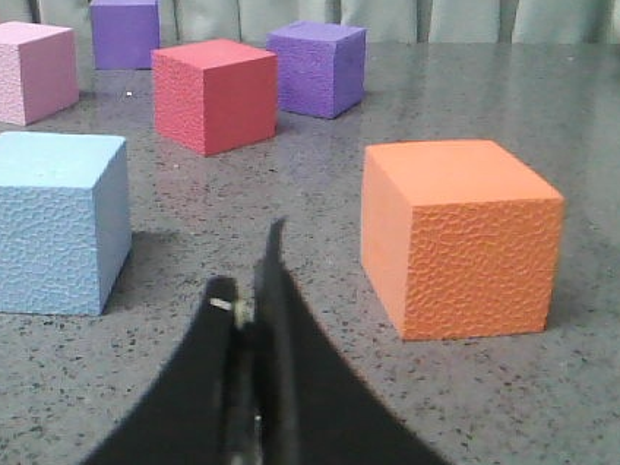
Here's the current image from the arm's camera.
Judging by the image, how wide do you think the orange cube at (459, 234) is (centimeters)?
8.4 cm
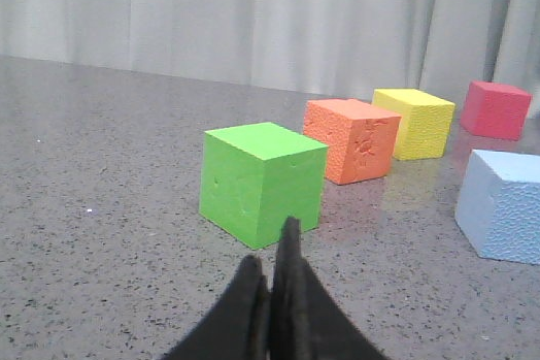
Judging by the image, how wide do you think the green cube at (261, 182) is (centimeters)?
8.3 cm
